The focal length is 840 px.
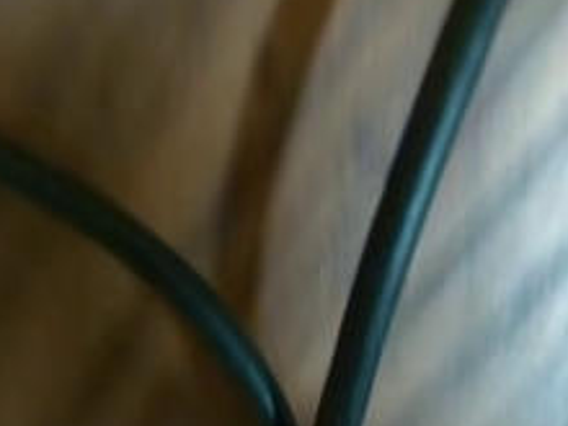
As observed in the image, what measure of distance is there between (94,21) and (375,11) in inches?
0.99

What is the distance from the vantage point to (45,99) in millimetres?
78

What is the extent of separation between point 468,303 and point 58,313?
0.137 feet

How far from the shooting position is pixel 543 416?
9.2 centimetres

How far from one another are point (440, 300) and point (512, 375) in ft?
0.04

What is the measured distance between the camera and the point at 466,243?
0.277 ft

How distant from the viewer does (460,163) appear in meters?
0.08

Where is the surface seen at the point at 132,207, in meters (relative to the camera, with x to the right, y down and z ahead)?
(-0.014, 0.000, 0.081)

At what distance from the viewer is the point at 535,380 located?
0.296 feet

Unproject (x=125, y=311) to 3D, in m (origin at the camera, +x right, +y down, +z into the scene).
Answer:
(-0.016, 0.010, 0.085)

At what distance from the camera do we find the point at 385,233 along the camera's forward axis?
0.270 ft

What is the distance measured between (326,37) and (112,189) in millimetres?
25

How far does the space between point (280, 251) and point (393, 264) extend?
0.01 m

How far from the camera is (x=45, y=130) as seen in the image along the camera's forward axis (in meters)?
0.08

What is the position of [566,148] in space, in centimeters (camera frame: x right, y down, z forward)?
(2.8, -0.6, 8.1)

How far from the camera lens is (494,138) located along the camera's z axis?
81 millimetres

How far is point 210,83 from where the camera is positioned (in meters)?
0.08
